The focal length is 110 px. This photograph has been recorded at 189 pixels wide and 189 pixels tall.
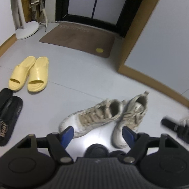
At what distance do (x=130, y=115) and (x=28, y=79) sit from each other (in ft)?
1.712

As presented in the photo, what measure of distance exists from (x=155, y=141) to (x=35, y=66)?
2.107ft

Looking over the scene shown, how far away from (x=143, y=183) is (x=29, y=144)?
0.294ft

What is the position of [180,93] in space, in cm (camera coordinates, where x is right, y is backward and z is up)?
(60.5, -58.0, 2.2)

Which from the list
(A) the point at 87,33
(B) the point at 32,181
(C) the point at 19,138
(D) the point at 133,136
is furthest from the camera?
(A) the point at 87,33

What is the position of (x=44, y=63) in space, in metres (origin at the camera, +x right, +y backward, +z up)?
(-0.288, -0.558, 0.183)

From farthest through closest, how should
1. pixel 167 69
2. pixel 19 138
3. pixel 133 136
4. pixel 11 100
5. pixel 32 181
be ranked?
pixel 167 69
pixel 11 100
pixel 19 138
pixel 133 136
pixel 32 181

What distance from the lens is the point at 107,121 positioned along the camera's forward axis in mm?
415

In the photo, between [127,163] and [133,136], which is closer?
[127,163]

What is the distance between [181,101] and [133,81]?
17.57 inches

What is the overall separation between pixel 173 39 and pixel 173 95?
0.442 m

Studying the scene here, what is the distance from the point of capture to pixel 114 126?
0.489 m

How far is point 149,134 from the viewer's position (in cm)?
49.8

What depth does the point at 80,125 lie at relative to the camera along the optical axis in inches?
15.94

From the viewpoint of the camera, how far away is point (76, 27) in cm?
87.1

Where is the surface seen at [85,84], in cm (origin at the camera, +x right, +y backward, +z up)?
(-4.8, -57.7, 5.5)

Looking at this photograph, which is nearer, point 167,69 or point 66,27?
point 167,69

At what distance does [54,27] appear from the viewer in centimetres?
83.6

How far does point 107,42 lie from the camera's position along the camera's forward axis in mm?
819

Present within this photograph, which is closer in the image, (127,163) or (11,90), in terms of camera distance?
(127,163)

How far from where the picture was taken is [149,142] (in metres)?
0.075

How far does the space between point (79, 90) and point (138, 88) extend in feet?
1.211

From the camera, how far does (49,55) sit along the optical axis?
0.643m
